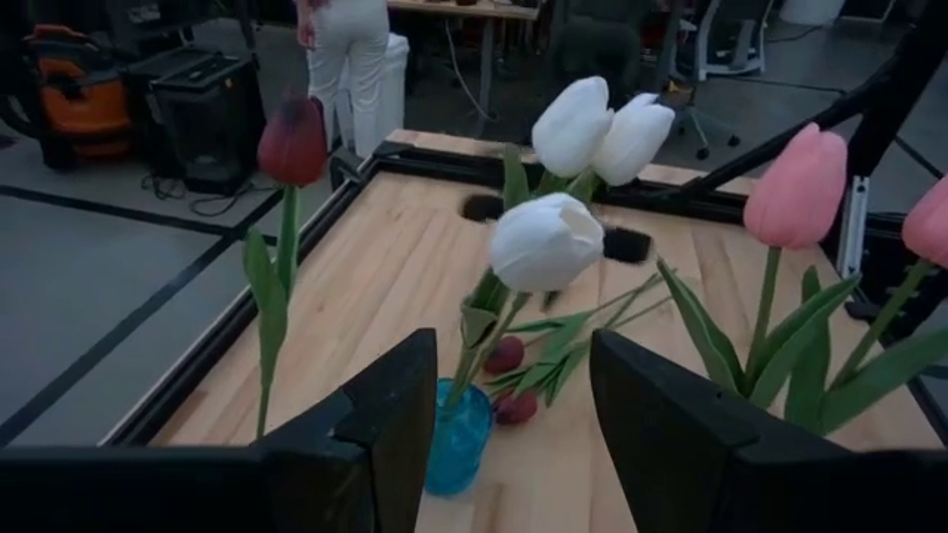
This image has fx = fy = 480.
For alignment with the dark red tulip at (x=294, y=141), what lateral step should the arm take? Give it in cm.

9.7cm left

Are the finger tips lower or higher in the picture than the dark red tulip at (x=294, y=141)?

lower

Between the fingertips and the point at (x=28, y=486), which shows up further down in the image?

the point at (x=28, y=486)

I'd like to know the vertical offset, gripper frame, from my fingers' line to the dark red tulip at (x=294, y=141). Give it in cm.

3.6cm up

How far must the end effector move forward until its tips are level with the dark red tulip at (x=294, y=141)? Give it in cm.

13.4cm

